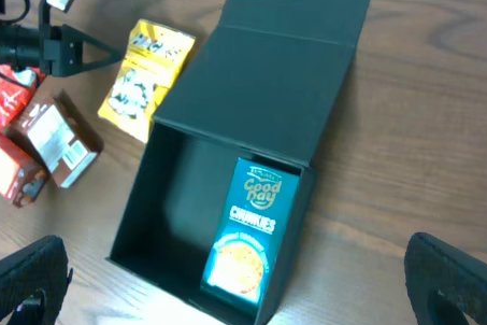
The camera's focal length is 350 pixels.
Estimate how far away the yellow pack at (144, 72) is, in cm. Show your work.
Physical size ≈ 16.5 cm
Opposite edges: (119, 127), (167, 27)
Size in the image = sqrt((167 - 119)^2 + (127 - 27)^2) = 111 px
Distance = focal length * physical size / size in the image = 350 * 16.5 / 111 = 52.0 cm
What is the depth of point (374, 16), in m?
0.436
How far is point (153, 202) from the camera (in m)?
0.469
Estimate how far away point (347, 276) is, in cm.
39.3
